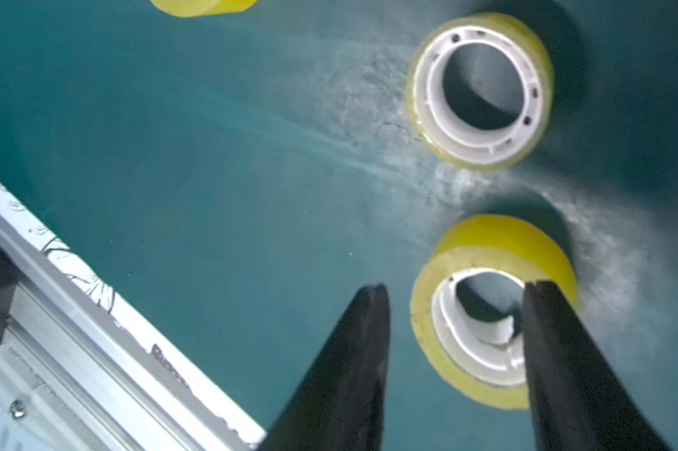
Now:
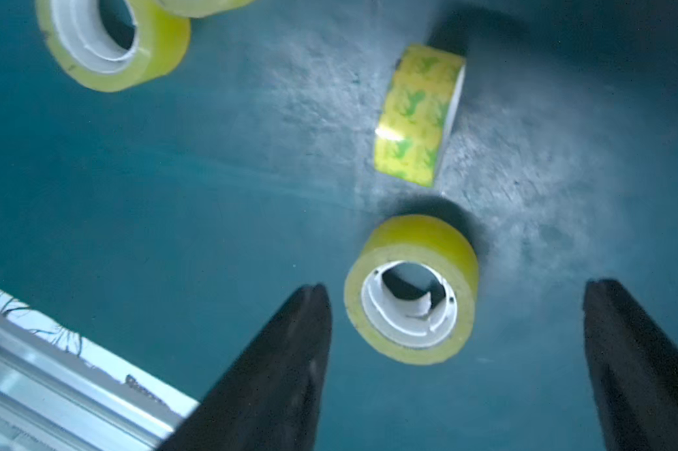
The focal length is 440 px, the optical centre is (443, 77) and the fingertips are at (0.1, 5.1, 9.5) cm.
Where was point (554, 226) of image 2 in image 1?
out of view
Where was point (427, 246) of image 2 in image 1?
[519, 256]
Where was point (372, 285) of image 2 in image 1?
[444, 295]
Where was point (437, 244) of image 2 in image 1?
[532, 257]
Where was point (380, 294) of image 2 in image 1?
[452, 308]
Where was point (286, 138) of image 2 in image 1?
[364, 100]
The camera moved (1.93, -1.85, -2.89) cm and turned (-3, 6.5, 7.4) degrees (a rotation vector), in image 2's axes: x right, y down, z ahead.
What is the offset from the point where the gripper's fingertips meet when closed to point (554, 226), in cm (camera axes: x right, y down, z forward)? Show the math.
Same point in image 1: out of view, so can't triangulate
Depth by eye ≈ 16.3 cm
Right of the camera ≈ 4.1 cm
Down from the camera ≈ 5.2 cm
From the fingertips = (right, down, depth) - fingertips = (4.1, 5.2, 16.3) - (0.1, 5.1, 9.5) = (4.0, 0.1, 6.8) cm
Is that point where the fingertips would close? no
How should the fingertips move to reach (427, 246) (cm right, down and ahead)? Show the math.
Same point in image 1: (519, 256)
Lens distortion: small
Without the rotation = (519, 256) rotated by (3, -6.5, -7.4) degrees = (488, 220)
Disparity in x = 488 - 427 = 61 px
Pixels from centre = 488 - 443 = 45 px
Depth = (focal length · move right - pixels from centre · move ahead) / disparity = (440 · 1.93 - 45 · (-2.89)) / 61 = (849.2 - (-130.05)) / 61 = 979.25 / 61 = 16.1 cm
Right of the camera ≈ -0.6 cm
Down from the camera ≈ 5.7 cm
From the fingertips = (right, down, depth) - fingertips = (-0.6, 5.7, 16.1) - (0.1, 5.1, 9.5) = (-0.7, 0.6, 6.6) cm
Is that point where the fingertips would close? no
